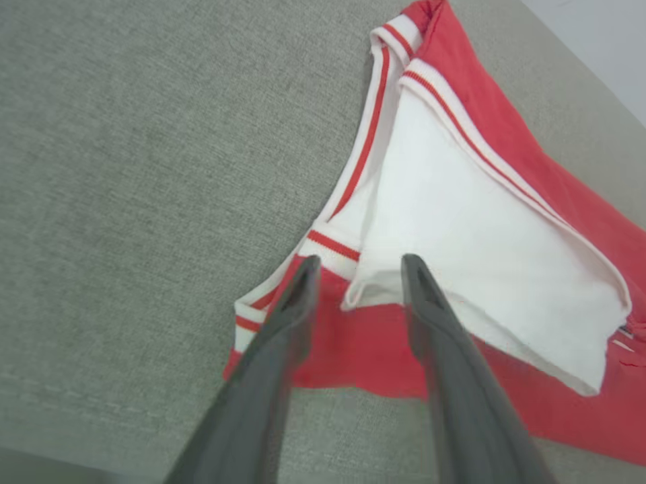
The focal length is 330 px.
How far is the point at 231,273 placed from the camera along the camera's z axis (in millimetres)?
122

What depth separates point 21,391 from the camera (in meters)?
0.096

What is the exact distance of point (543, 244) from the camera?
0.541ft

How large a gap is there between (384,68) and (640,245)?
0.776 feet

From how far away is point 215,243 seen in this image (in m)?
0.122

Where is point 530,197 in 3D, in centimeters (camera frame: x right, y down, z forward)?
(11.6, -2.5, 17.0)

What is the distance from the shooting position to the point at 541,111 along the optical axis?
0.732 feet

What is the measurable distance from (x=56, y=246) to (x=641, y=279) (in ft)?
1.117

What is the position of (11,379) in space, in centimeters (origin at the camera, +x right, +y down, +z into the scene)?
(-9.0, 4.0, 9.6)

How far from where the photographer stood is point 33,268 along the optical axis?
103 millimetres

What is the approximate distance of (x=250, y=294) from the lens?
4.78 inches

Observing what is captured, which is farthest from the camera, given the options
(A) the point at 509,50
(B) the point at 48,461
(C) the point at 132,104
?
(A) the point at 509,50

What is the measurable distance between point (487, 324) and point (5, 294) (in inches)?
7.18

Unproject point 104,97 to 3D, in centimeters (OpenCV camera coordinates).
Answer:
(-7.5, -5.0, 11.9)

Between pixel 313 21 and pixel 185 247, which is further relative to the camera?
pixel 313 21

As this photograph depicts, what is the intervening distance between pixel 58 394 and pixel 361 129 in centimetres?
14.7

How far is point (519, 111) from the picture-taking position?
0.208 metres

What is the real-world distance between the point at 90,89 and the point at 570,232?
8.93 inches

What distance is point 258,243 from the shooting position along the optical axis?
127 mm

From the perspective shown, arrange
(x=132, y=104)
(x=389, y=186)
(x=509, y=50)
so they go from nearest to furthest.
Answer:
(x=132, y=104)
(x=389, y=186)
(x=509, y=50)

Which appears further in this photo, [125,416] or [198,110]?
[198,110]

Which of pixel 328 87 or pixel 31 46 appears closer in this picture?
pixel 31 46

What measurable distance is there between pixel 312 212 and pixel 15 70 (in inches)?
4.26
